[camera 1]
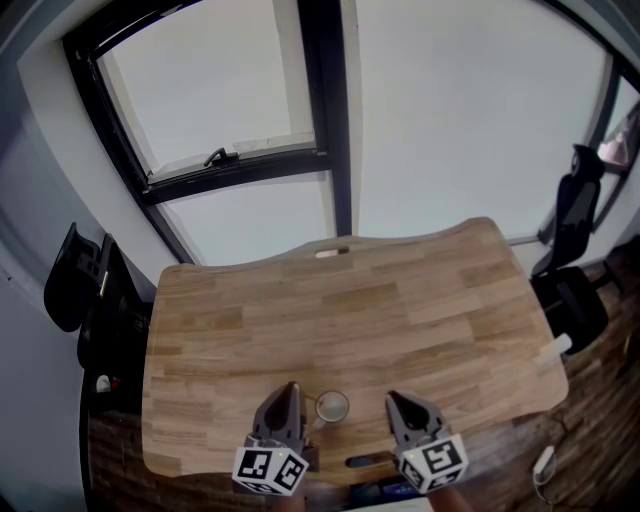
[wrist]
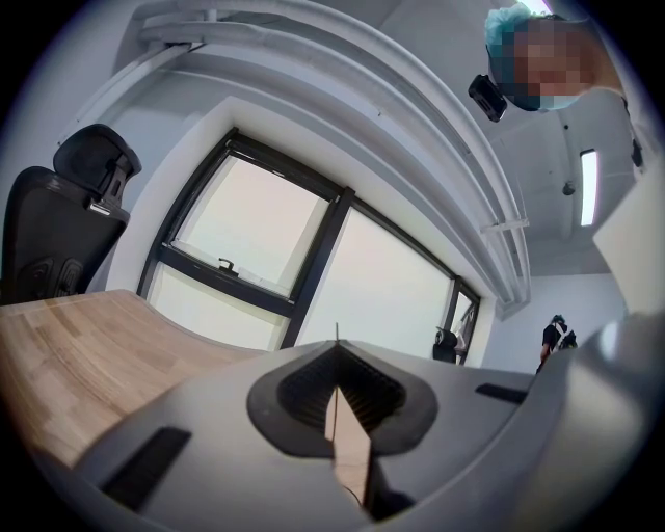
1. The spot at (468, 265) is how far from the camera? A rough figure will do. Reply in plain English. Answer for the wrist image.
The depth is 123 centimeters.
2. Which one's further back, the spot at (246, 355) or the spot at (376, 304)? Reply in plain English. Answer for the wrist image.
Probably the spot at (376, 304).
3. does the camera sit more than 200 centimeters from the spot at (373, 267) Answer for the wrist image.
No.
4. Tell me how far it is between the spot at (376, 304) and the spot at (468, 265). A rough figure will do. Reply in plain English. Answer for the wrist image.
About 102 centimeters apart.
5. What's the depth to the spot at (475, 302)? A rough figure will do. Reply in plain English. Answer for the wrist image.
182 centimeters, roughly.
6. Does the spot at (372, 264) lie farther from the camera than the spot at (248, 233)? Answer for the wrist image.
Yes.
